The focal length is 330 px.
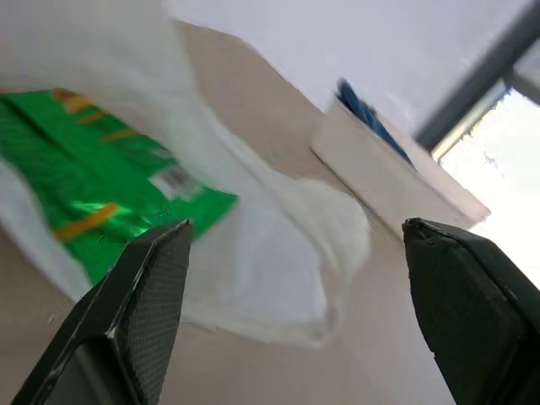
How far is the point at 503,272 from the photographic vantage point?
0.064 m

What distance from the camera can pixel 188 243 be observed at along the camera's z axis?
0.099m

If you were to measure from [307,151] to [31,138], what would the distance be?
0.366 meters

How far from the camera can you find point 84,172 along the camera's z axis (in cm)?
20.7

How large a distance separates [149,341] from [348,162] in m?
0.454

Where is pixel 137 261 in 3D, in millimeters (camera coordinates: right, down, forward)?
(-27, 12, 69)

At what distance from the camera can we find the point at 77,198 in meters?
0.192

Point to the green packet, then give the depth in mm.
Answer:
(93, 191), 199 mm

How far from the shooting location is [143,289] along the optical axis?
0.065m

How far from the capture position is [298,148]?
49.8 centimetres

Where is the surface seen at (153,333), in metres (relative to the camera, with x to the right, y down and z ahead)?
(-0.024, 0.028, 0.070)

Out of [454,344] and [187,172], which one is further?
[187,172]

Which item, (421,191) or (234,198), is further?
(421,191)

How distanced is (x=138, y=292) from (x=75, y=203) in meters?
0.153

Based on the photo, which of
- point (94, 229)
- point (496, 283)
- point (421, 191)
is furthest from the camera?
point (421, 191)

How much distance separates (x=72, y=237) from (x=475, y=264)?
0.186 m

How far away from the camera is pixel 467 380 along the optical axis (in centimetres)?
6.8

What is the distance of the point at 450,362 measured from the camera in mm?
73
